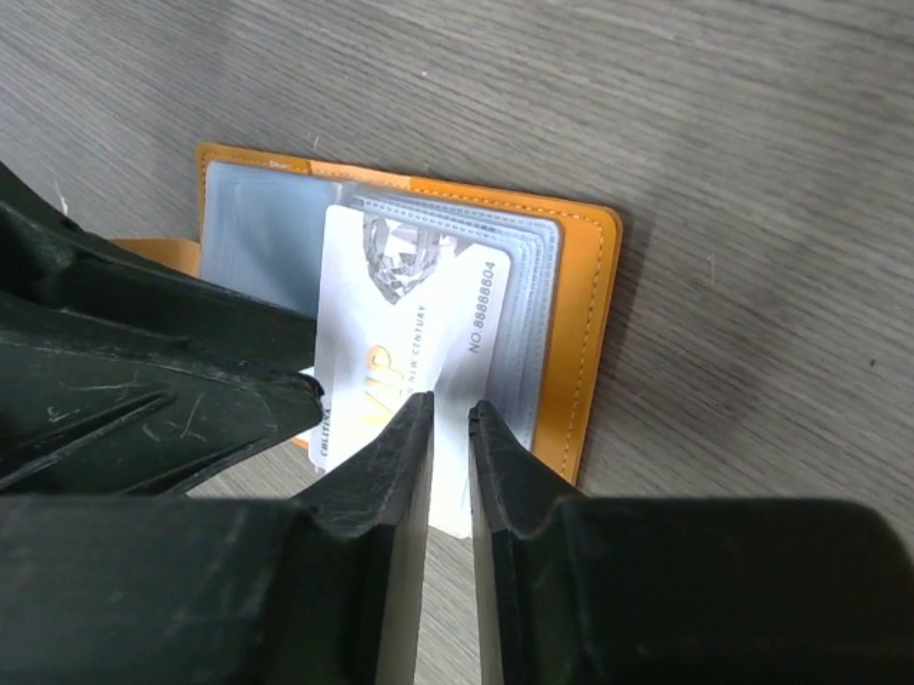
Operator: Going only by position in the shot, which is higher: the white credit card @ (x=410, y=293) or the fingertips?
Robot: the white credit card @ (x=410, y=293)
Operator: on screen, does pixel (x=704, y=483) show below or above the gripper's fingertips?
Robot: below
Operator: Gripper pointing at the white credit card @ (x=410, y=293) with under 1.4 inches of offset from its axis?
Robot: yes
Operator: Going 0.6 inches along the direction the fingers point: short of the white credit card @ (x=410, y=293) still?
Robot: yes
